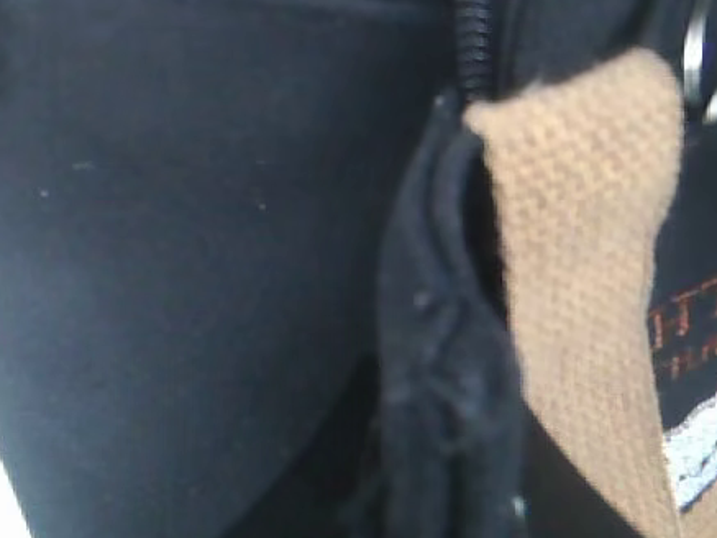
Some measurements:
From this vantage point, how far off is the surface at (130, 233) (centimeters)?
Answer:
10.7 centimeters.
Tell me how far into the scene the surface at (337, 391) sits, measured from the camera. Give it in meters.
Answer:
0.121 meters.
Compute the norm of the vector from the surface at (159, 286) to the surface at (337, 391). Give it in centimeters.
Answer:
3.0 centimeters.
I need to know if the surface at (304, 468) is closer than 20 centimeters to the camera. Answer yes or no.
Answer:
Yes.
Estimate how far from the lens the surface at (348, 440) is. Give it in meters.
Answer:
0.093 meters.
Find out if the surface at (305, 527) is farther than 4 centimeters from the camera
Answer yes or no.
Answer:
Yes.
